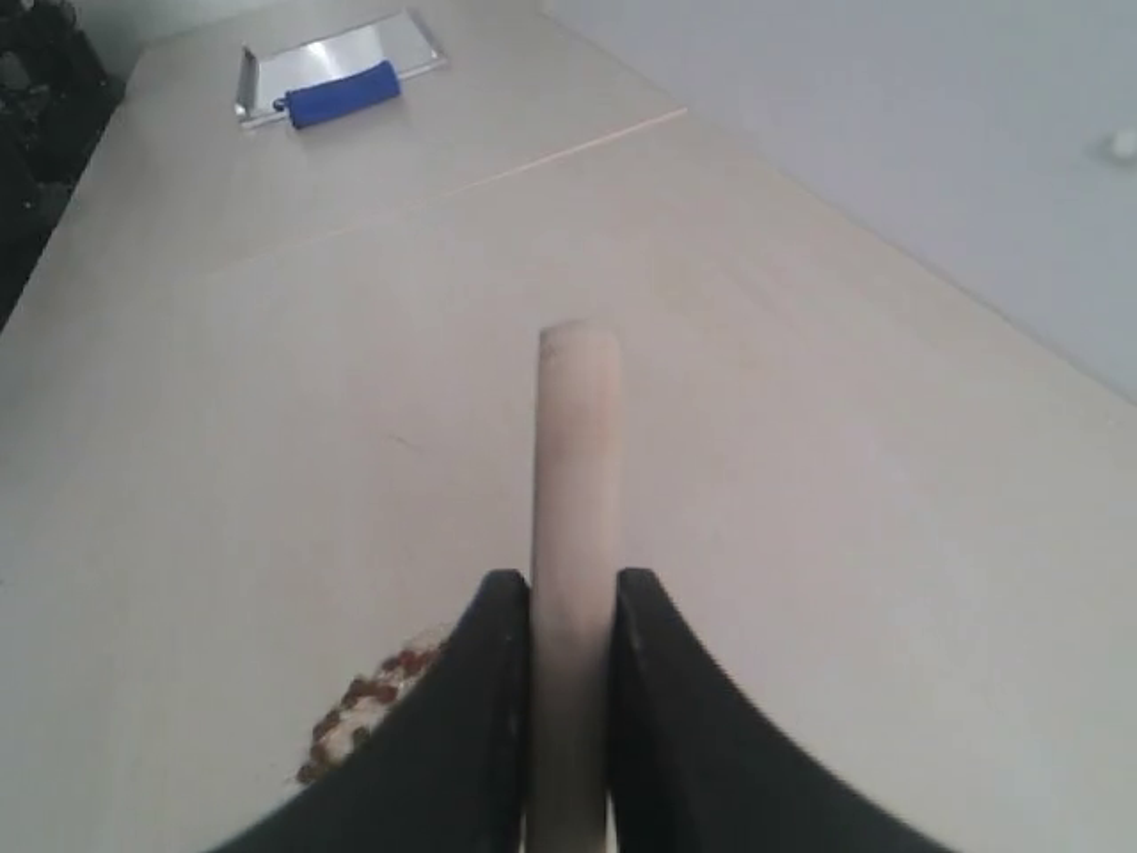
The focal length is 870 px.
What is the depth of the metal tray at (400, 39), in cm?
132.0
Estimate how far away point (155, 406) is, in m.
0.669
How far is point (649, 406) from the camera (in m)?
0.532
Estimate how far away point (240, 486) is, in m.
0.564
